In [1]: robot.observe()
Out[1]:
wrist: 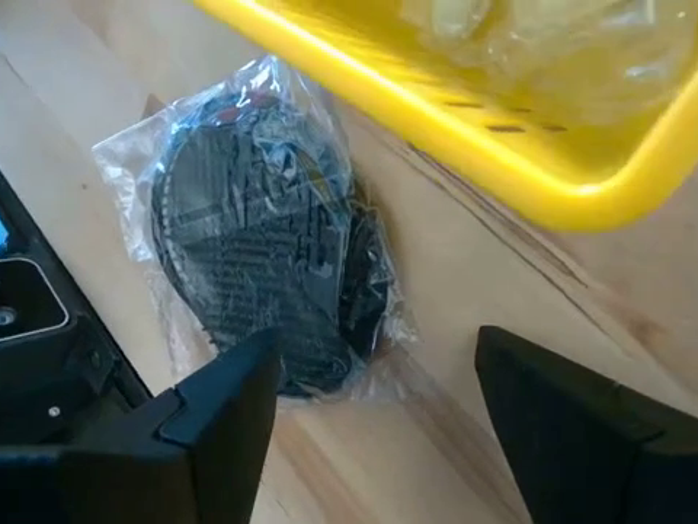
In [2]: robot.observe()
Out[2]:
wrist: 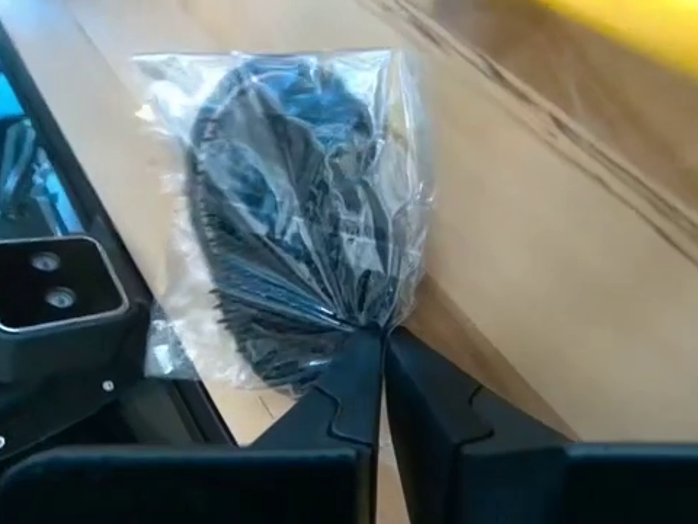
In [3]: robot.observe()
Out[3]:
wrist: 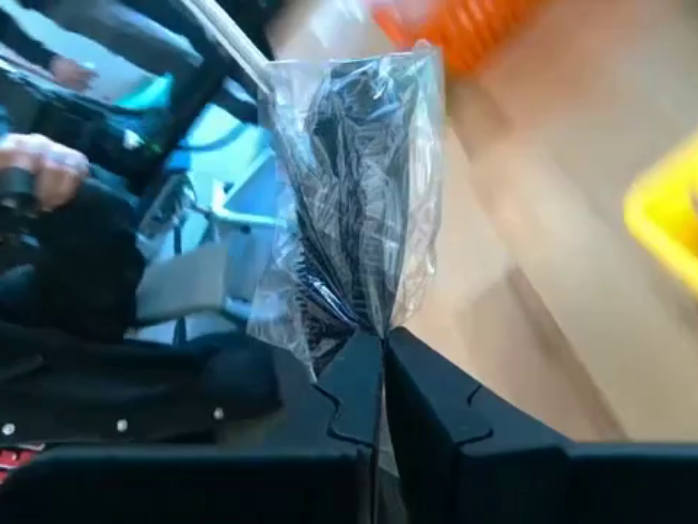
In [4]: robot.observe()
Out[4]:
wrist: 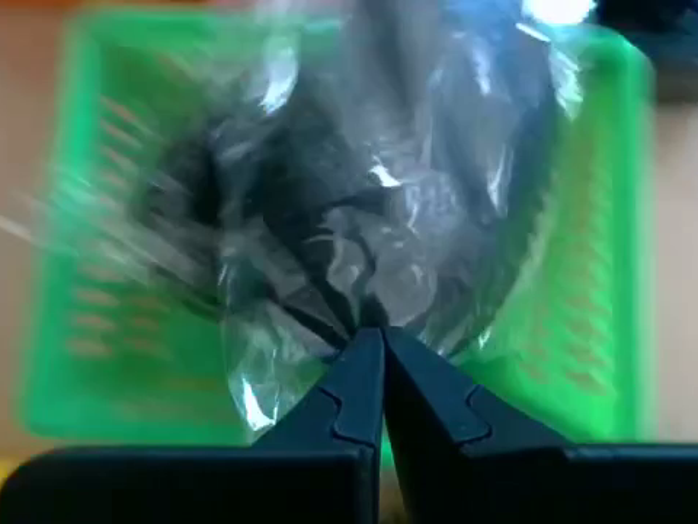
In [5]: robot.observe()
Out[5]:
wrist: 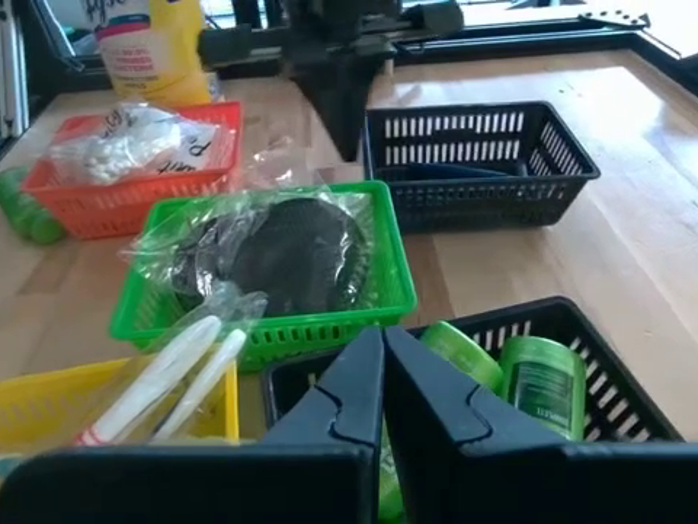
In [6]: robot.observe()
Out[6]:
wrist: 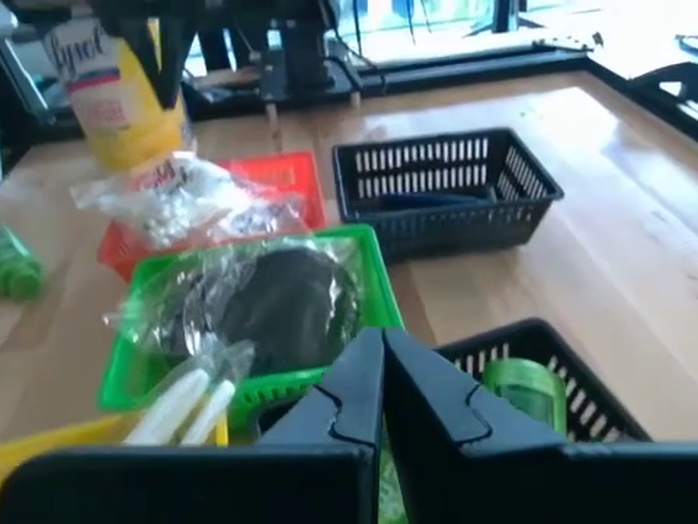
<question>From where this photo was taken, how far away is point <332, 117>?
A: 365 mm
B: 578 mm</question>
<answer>B</answer>
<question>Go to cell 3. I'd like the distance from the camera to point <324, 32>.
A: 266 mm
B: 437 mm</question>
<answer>B</answer>
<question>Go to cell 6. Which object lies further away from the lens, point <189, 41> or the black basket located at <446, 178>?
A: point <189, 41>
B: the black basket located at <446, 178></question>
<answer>B</answer>
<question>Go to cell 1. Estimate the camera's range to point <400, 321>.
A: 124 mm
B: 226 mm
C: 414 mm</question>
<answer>A</answer>
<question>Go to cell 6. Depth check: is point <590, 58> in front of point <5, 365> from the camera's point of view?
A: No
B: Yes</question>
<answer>A</answer>
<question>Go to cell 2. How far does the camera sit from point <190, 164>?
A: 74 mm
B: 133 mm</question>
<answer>B</answer>
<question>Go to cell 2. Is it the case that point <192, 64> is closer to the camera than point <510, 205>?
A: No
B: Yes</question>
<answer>A</answer>
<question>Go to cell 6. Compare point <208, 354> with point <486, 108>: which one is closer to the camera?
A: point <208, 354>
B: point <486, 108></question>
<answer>A</answer>
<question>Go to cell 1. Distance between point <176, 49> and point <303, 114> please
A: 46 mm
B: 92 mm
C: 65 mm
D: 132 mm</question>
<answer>C</answer>
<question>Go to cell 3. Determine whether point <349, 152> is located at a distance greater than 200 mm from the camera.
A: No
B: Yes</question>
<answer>A</answer>
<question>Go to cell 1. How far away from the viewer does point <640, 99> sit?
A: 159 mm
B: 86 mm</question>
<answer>B</answer>
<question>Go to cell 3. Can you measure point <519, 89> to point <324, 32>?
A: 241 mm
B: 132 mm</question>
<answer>A</answer>
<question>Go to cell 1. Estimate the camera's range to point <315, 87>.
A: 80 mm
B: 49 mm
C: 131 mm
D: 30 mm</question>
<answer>C</answer>
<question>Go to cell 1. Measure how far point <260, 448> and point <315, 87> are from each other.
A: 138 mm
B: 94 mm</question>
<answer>B</answer>
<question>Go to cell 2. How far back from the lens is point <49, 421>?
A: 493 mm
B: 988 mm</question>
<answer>A</answer>
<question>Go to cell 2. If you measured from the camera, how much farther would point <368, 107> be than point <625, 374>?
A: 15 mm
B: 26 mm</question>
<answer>B</answer>
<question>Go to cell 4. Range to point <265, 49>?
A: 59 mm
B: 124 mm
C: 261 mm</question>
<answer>B</answer>
